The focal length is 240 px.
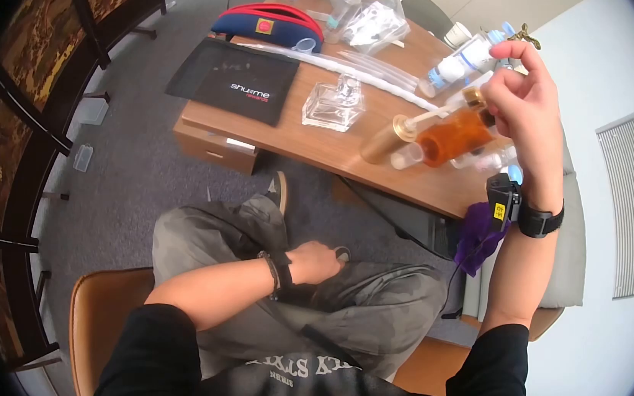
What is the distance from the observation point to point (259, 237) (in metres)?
0.736

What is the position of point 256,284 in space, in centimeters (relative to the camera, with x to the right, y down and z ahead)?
(-9.1, 13.0, 33.3)

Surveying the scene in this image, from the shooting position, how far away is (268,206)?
0.817 metres

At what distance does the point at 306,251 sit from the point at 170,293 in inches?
9.49

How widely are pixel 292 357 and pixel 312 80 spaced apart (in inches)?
17.12

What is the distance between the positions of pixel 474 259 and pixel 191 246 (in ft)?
1.664

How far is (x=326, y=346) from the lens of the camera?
0.433 metres

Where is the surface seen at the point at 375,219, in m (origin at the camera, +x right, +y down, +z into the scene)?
(0.263, 0.095, 1.049)

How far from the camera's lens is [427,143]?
385 millimetres

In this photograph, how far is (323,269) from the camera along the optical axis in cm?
41.2

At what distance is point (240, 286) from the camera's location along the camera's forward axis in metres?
0.320

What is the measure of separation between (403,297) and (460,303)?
3.039 feet

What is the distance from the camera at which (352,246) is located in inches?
38.81

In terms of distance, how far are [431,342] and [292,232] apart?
632mm

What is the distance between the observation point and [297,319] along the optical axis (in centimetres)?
51.7

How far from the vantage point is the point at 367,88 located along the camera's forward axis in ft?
1.211

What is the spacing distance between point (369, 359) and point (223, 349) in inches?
11.58

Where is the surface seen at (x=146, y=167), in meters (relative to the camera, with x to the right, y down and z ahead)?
(-0.685, -0.121, 0.761)
